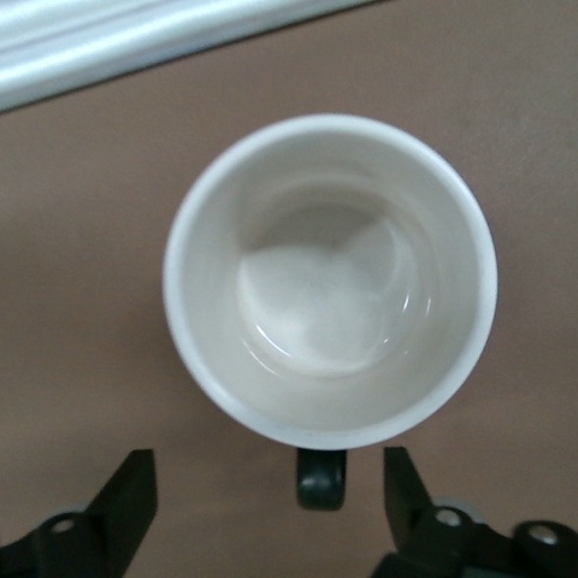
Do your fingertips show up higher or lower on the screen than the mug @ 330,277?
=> lower
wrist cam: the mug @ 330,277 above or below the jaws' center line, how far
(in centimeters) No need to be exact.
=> up by 6
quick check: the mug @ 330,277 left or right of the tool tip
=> right
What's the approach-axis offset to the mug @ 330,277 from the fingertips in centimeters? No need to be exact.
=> 5
